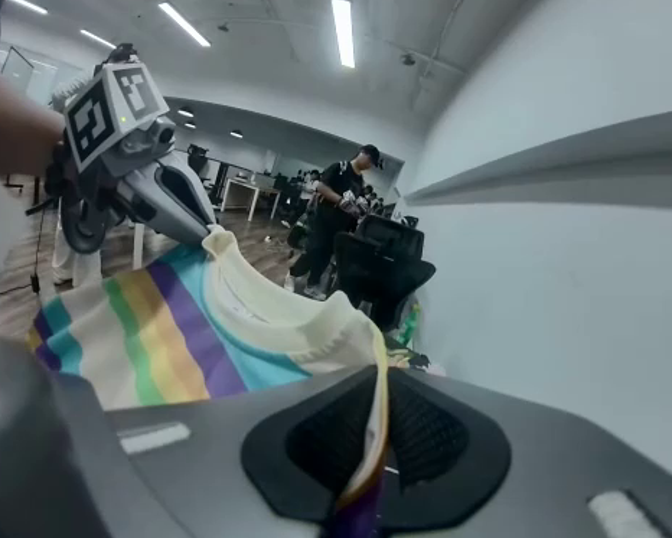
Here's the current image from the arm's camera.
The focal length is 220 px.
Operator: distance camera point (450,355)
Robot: About 38.0 in.
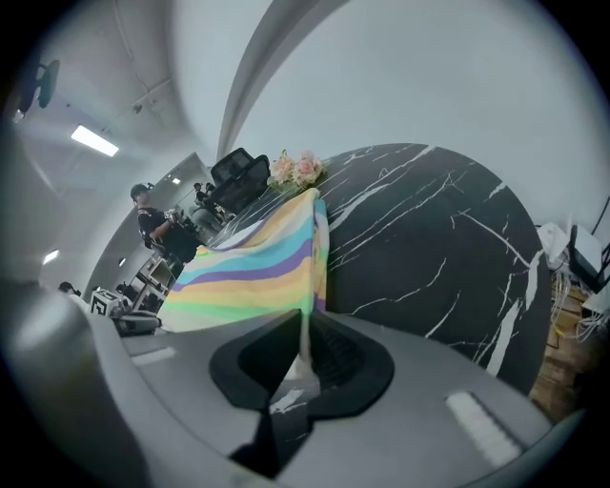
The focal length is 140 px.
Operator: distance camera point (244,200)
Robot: About 43.3 in.
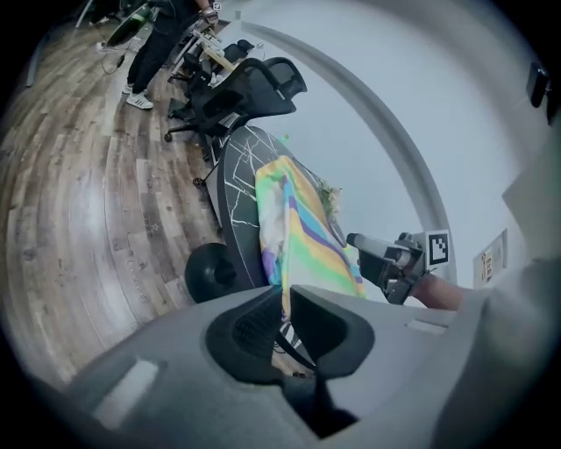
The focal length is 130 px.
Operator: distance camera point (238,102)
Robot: About 27.4 in.
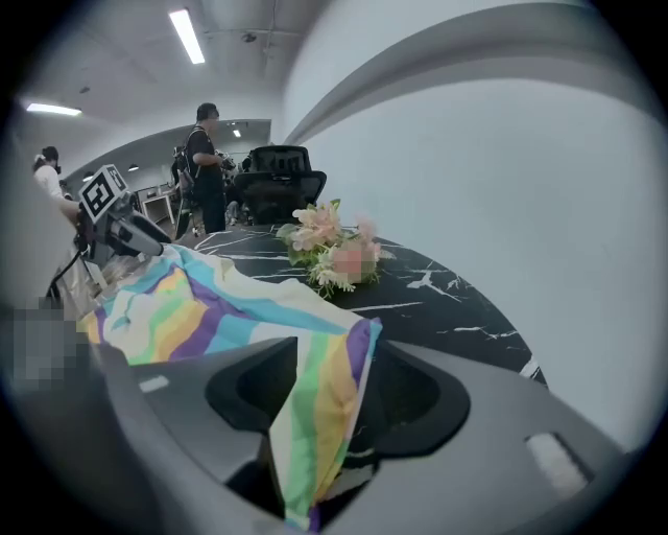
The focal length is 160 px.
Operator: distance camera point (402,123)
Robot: About 22.5 in.
